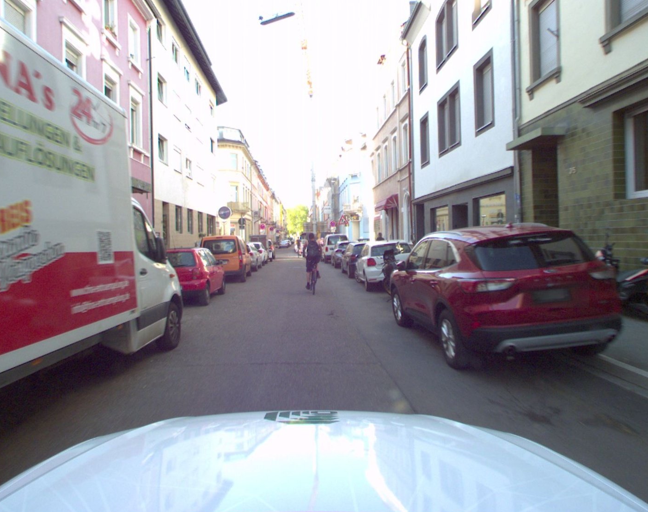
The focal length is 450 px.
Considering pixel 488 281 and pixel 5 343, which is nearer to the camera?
pixel 5 343

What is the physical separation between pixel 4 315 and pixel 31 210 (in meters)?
0.78

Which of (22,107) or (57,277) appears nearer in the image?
(22,107)

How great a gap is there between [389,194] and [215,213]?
1313cm

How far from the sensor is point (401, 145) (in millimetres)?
24536

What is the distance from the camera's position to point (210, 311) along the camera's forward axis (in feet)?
32.9

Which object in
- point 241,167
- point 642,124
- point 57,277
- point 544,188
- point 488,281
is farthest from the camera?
point 241,167

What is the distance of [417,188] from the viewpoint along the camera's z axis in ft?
71.0

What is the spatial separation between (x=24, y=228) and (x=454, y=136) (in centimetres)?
1589

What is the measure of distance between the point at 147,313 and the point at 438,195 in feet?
47.6

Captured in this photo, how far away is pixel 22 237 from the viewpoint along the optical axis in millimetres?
2933

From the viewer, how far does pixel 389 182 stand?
92.0ft

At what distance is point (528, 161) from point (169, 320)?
9.28 metres

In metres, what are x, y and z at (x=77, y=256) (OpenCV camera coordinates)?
(-2.11, 0.00, 3.69)

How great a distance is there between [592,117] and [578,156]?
0.81 m

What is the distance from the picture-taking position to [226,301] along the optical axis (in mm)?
11867

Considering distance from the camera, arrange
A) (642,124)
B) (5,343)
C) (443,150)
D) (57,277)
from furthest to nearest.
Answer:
1. (443,150)
2. (642,124)
3. (57,277)
4. (5,343)

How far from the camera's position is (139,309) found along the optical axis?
197 inches

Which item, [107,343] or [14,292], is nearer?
[14,292]

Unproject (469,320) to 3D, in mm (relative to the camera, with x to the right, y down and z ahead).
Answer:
(1556, 682, 5014)

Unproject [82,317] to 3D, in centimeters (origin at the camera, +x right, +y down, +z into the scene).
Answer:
(-207, 51, 372)

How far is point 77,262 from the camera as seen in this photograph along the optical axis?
3714 millimetres

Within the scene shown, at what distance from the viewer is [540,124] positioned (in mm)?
10642
